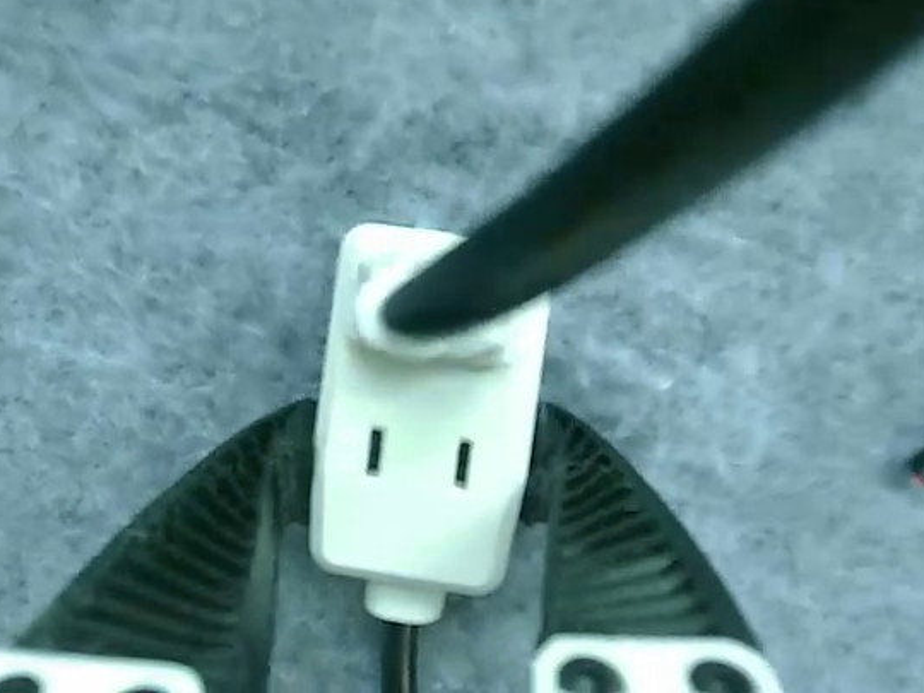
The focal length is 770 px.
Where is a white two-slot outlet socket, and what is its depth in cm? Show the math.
Position in the image: (423, 440)
Edges: (319, 413), (531, 441)
Apparent span = sqrt((531 - 319)^2 + (441 - 413)^2) = 214 px
Physical span ≈ 2.9 cm
Distance from the camera = focal length * physical span / apparent span = 770 * 2.9 / 214 = 10.4 cm
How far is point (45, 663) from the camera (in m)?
0.075
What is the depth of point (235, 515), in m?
0.097
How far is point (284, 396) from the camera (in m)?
0.123
